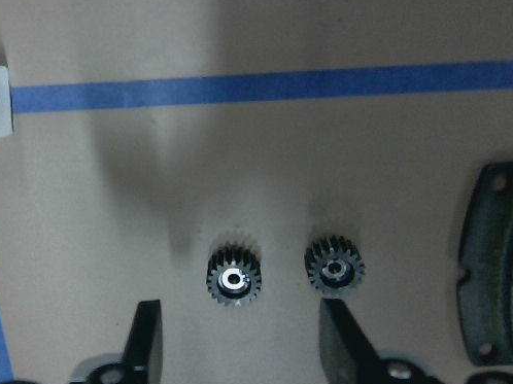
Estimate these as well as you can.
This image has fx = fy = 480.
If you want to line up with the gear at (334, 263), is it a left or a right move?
right
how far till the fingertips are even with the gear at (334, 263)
0.040 meters
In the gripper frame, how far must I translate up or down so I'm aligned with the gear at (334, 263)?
0.008 meters up
